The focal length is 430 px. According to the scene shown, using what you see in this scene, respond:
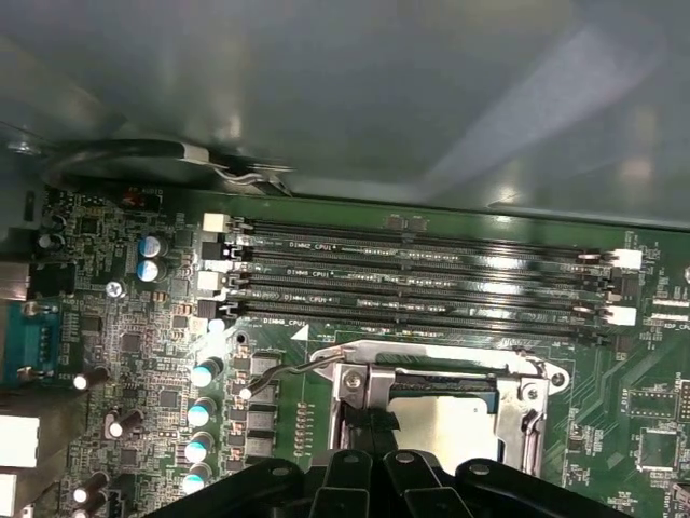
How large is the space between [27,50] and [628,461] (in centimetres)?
23.0

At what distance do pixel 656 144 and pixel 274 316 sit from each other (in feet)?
0.43

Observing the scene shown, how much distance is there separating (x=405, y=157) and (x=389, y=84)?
4.0cm

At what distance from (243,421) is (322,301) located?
0.189 ft

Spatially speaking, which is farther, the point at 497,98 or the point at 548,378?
the point at 548,378

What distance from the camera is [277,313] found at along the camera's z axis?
0.17 metres

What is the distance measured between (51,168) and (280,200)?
3.07 inches

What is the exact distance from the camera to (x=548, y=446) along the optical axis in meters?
0.17

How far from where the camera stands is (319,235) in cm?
16.7

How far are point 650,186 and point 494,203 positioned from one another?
0.05 m

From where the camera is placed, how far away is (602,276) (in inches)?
6.34

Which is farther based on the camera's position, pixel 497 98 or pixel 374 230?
pixel 374 230

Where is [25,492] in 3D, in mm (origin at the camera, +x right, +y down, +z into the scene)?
(-110, 79, 147)

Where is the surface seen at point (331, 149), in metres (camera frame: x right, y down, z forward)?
(-0.003, -0.030, 0.111)

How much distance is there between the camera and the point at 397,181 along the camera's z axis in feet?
0.45

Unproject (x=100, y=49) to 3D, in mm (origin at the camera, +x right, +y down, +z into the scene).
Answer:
(-39, -35, 68)

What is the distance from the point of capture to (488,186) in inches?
5.06

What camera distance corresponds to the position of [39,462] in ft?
0.47

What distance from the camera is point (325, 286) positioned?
16.8 cm

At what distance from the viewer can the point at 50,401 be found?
15.0cm

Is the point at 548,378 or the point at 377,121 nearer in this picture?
the point at 377,121
